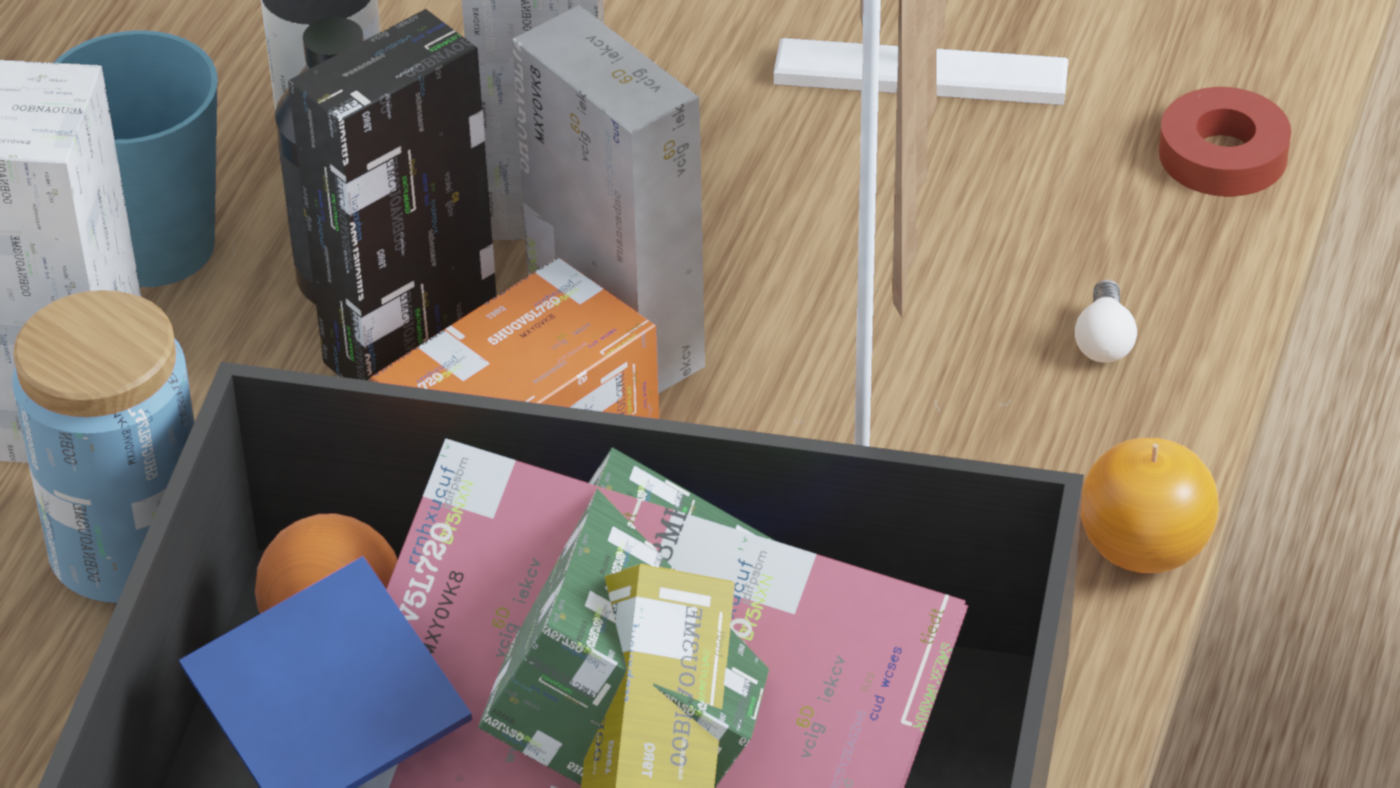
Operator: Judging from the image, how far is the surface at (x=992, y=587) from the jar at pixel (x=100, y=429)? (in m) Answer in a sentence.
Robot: The segment joining the surface at (x=992, y=587) and the jar at pixel (x=100, y=429) has a length of 0.41 metres.
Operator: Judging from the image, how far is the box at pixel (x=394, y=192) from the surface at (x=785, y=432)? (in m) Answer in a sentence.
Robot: The segment joining the box at pixel (x=394, y=192) and the surface at (x=785, y=432) has a length of 0.23 metres.
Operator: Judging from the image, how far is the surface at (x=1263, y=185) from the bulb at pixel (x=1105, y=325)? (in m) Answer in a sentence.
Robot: The segment joining the surface at (x=1263, y=185) and the bulb at pixel (x=1105, y=325) has a length of 0.17 metres.
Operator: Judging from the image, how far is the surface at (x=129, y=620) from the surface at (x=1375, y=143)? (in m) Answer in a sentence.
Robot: The segment joining the surface at (x=129, y=620) and the surface at (x=1375, y=143) has a length of 1.60 metres.
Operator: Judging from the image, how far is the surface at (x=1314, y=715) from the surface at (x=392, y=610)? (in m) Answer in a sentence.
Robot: The segment joining the surface at (x=1314, y=715) and the surface at (x=392, y=610) has a length of 1.08 metres.
